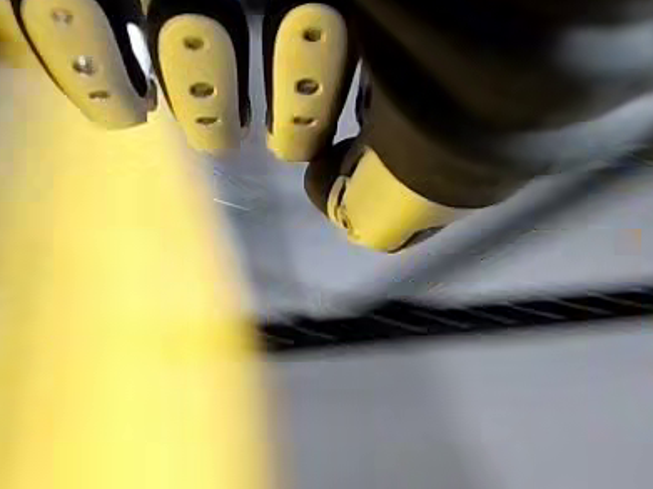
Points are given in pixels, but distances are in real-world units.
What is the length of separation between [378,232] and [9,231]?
0.125 m

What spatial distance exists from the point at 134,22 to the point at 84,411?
116 millimetres

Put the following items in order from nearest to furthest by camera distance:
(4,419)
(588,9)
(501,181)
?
1. (588,9)
2. (501,181)
3. (4,419)

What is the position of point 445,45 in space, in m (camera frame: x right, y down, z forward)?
(0.014, -0.023, 0.058)

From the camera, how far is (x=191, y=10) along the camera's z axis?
3.56 inches

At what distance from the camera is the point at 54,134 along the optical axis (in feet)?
0.600

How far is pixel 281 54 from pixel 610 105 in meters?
0.055

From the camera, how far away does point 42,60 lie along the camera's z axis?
95mm

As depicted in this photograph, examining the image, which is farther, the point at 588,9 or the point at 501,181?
the point at 501,181

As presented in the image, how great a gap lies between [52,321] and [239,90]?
9.6cm

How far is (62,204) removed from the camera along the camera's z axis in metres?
0.170

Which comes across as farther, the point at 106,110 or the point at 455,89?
the point at 106,110

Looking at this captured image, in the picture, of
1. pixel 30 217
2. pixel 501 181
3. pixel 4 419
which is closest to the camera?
pixel 501 181

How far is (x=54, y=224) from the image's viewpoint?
0.164 metres

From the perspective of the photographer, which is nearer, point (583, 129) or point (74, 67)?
point (583, 129)

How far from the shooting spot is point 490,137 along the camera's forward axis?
0.065 metres

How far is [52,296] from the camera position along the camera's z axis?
15.2 centimetres

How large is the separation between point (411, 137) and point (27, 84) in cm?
18.5

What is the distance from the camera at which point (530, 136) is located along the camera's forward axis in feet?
0.210

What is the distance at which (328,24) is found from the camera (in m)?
0.085

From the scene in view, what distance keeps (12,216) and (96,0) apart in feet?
0.347

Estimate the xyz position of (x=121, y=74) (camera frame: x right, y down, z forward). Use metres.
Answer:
(-0.042, -0.035, 0.098)

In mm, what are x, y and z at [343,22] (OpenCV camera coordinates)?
(3, -39, 85)
